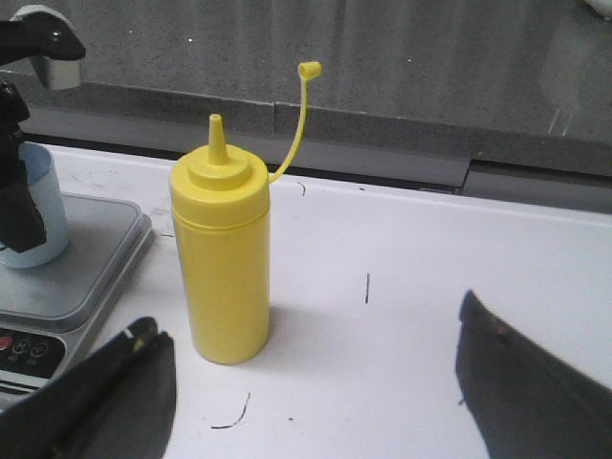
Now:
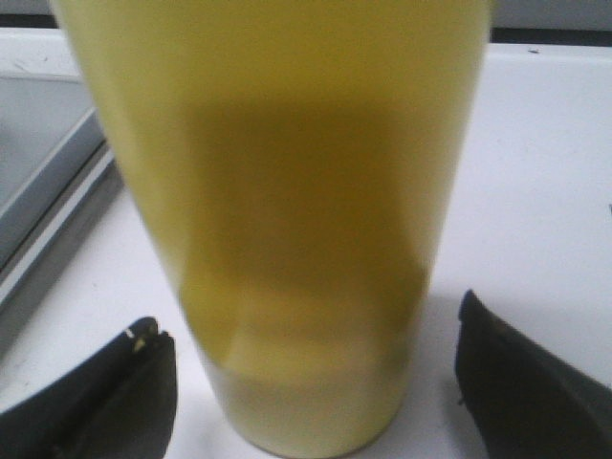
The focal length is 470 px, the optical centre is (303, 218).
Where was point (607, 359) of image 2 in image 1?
[344, 333]
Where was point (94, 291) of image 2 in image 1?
[138, 303]
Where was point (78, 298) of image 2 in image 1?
[131, 306]
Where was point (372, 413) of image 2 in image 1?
[249, 344]
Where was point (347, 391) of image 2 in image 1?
[239, 332]
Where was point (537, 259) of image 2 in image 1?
[331, 295]
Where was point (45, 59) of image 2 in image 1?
[91, 171]
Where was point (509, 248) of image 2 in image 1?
[321, 290]
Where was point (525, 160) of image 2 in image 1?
[341, 249]
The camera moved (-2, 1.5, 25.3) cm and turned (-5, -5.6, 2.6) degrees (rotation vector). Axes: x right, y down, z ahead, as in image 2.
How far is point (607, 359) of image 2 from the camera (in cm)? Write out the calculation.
In image 1: (344, 333)
Lens distortion: small
With the camera's turn undone = (344, 333) rotated by (5, 5.6, -2.6) degrees = (394, 289)
Shift in x = 394 − 607 = -213 px
Pixels from centre = 394 − 303 = 91 px
Depth = (focal length × move right − pixels from centre × move ahead) / shift = (470 × (-2) − 91 × 25.3) / (-213) = (-940 − 2302.3) / (-213) = -3242.3 / (-213) = 15.2 cm
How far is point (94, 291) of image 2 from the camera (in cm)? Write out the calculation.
In image 1: (138, 303)
Lens distortion: small
With the camera's turn undone = (138, 303) rotated by (5, 5.6, -2.6) degrees = (193, 265)
Shift in x = 193 − 94 = 99 px
Pixels from centre = 193 − 303 = -110 px
Depth = (focal length × move right − pixels from centre × move ahead) / shift = (470 × (-2) − (-110) × 25.3) / 99 = (-940 − (-2783)) / 99 = 1843 / 99 = 18.6 cm
